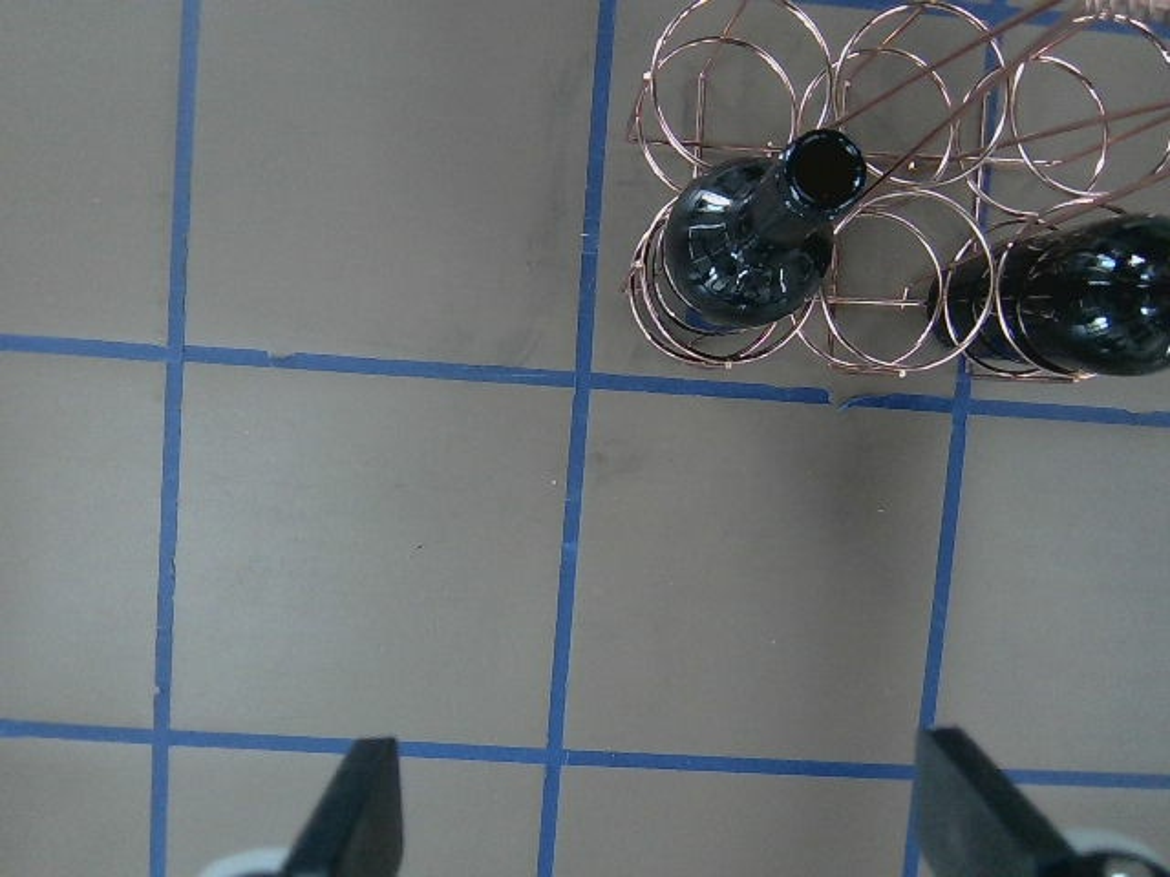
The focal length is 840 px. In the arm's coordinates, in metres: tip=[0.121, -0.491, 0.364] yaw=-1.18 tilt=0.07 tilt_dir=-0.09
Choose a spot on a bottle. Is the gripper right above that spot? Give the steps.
Bottle: at (750, 227)
Going straight down, the gripper lands at: (590, 516)
Gap right in the image ≈ 0.056 m
Gap up in the image ≈ 0.134 m
Image right, in the arm's axes = (cos(yaw), sin(yaw)) = (cos(-1.18), sin(-1.18)) = (0.381, -0.925)
Image up, in the arm's axes = (-sin(yaw), cos(yaw)) = (0.925, 0.381)
Move = gap right × image right + gap up × image up = 0.056 × (0.381, -0.925) + 0.134 × (0.925, 0.381) = (0.145, -0.001) m
Target = tip + move = (0.121, -0.491) + (0.145, -0.001) = (0.266, -0.492) m
Distance to move = √(0.145² + (-0.001)²) = 0.145 m
Lined up (within 0.02 m)? 0.145 ≥ 0.02, so no
